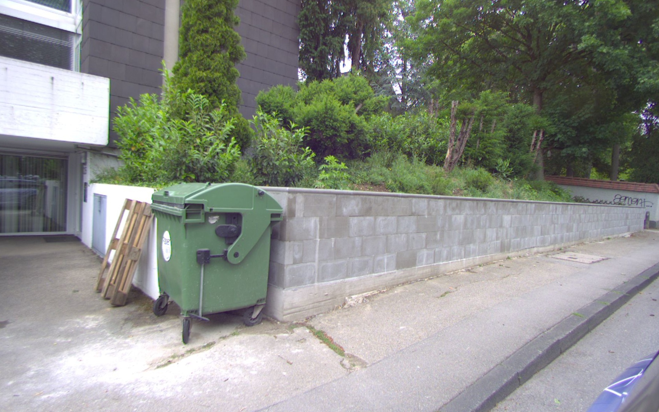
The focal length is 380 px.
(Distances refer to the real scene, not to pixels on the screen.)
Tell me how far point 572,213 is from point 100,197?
11.7 meters

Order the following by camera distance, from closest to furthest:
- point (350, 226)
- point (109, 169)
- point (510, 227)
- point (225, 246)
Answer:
1. point (225, 246)
2. point (350, 226)
3. point (109, 169)
4. point (510, 227)

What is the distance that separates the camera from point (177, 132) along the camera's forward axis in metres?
4.92

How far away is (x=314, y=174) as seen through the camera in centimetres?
710

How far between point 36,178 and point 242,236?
28.1ft

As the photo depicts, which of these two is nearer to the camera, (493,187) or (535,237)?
(535,237)

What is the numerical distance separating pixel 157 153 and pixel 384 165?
5357 millimetres

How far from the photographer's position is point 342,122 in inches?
271

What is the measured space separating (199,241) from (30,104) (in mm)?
5772

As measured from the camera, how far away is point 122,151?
663cm

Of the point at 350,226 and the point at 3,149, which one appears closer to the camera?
the point at 350,226

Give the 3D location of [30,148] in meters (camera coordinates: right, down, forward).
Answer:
(-7.27, -1.36, 8.85)

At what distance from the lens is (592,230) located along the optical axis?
12.1 metres

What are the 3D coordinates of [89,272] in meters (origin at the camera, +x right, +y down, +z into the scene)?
(-3.67, 0.98, 5.62)

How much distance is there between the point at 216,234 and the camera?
3474mm

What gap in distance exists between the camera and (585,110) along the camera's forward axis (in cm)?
1730

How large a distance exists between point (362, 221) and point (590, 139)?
18.1 m

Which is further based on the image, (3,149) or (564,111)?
(564,111)

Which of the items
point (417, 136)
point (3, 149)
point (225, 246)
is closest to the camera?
point (225, 246)

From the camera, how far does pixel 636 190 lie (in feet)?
67.6

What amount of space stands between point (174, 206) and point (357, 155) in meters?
6.46

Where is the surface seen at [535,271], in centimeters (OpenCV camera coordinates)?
(367, 111, 683)

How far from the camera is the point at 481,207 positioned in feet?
23.1
